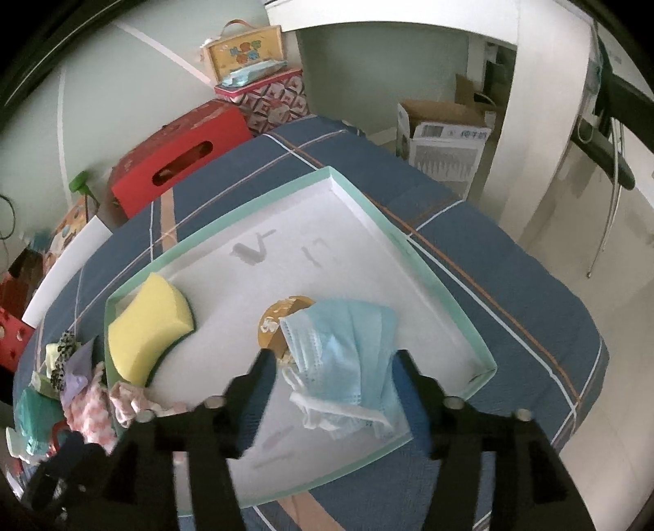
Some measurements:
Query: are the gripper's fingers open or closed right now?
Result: open
Query: Which object lies further away from the lens, the tray at (445,310) or the spot at (155,110)?
Result: The spot at (155,110).
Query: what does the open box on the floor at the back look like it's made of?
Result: it looks like it's made of cardboard.
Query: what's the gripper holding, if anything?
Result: nothing
